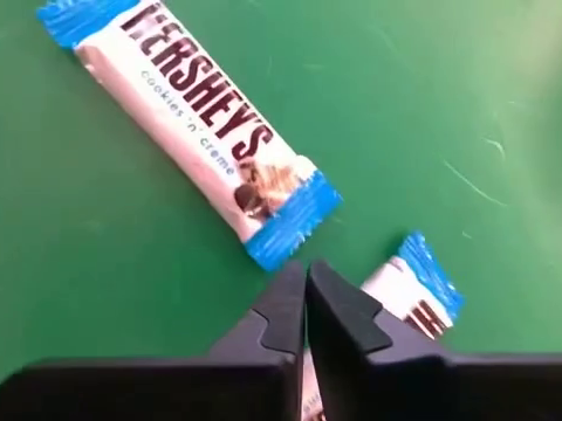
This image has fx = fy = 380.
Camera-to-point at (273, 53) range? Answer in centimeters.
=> Around 12.0 centimetres
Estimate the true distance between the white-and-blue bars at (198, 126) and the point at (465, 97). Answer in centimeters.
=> Around 9.6 centimetres
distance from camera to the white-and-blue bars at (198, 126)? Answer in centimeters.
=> Around 10.3 centimetres
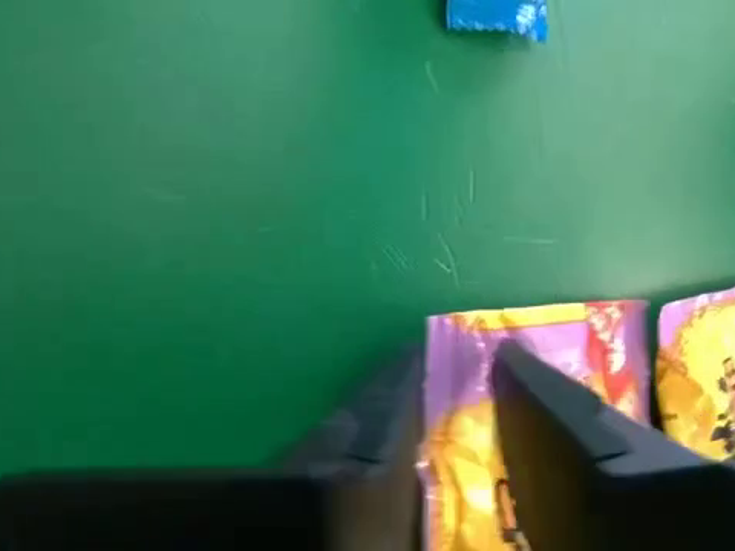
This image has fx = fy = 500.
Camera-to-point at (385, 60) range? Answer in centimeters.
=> Around 11.0 centimetres
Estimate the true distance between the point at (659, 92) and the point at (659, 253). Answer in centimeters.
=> Around 5.3 centimetres
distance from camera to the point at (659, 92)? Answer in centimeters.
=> Around 15.3 centimetres
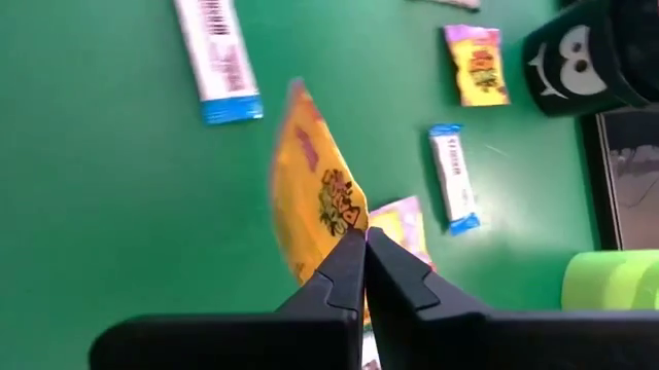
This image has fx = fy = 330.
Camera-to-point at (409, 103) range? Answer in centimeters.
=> Around 27.0 centimetres
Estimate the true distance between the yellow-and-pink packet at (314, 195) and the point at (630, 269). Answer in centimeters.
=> Around 35.2 centimetres
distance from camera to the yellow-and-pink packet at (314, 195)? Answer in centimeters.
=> Around 13.4 centimetres
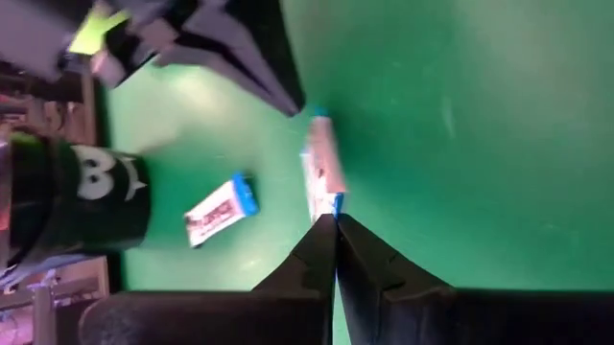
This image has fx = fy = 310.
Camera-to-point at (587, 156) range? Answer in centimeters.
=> Around 10.5 centimetres
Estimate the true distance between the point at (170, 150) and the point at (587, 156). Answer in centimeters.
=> Around 30.9 centimetres
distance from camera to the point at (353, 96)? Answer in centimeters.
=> Around 16.9 centimetres
